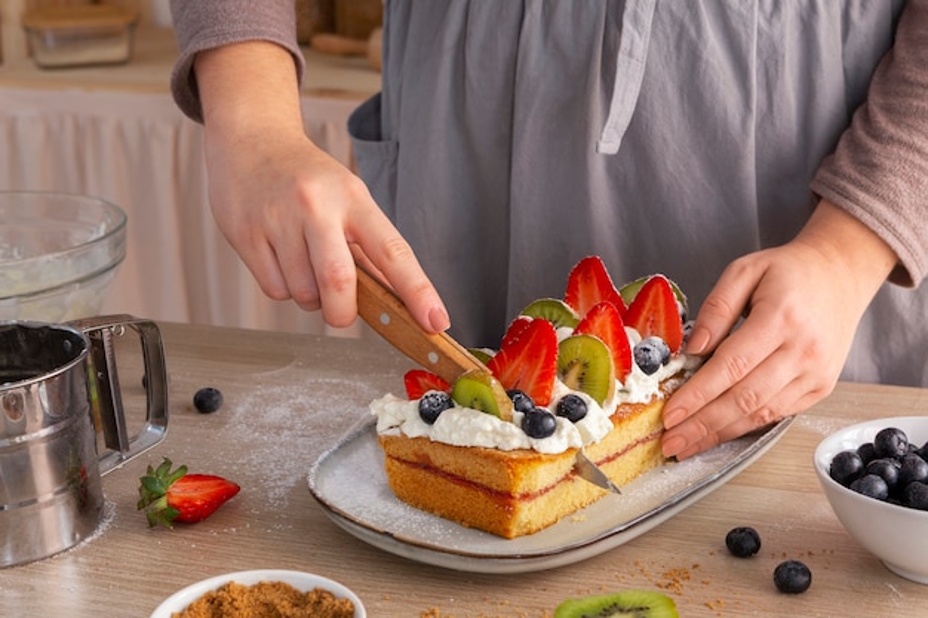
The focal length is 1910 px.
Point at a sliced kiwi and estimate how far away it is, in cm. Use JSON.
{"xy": [586, 366], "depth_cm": 96.0}
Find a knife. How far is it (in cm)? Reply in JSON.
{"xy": [435, 349], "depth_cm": 93.4}
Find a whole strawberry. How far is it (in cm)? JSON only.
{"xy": [181, 495], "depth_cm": 93.1}
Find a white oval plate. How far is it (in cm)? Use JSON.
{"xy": [549, 547], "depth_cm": 88.3}
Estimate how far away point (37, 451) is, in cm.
88.1
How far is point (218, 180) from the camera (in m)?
0.982
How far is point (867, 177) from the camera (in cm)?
101.8
